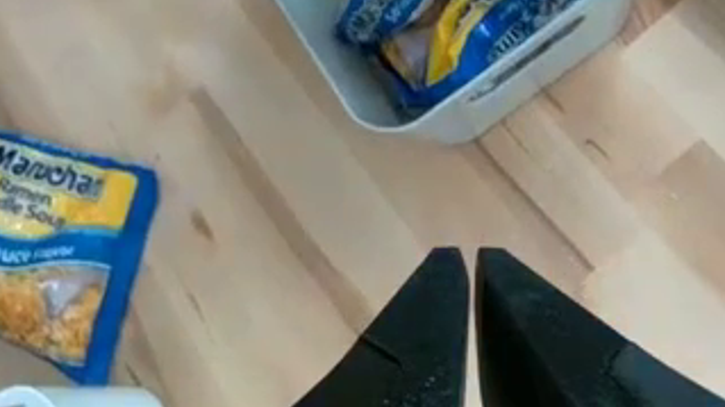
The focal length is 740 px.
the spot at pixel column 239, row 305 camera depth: 40 cm.
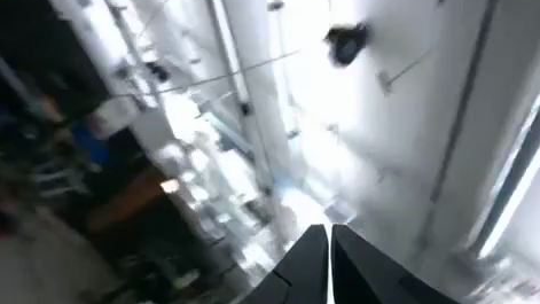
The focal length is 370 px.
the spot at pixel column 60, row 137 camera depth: 289 cm.
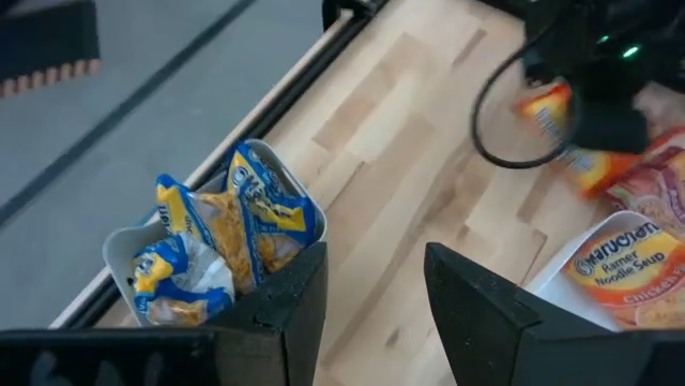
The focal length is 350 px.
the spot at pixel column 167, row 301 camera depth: 29 cm.
